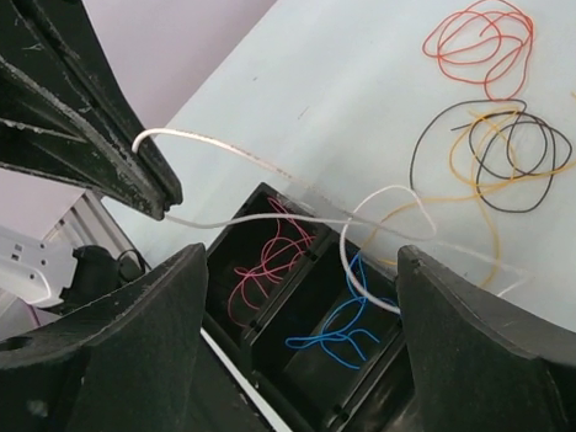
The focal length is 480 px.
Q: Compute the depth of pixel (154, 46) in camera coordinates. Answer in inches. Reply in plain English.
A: In this image, the depth of pixel (154, 46) is roughly 32.2 inches.
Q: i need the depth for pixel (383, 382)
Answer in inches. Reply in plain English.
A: Pixel (383, 382) lies at roughly 16.1 inches from the camera.
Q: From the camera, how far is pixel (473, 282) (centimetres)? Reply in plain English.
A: From the viewpoint of this photo, pixel (473, 282) is 47.4 centimetres away.
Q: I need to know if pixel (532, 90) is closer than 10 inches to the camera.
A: no
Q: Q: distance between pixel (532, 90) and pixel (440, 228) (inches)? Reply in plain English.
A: The actual distance between pixel (532, 90) and pixel (440, 228) is close to 7.7 inches.
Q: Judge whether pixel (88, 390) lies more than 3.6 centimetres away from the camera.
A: yes
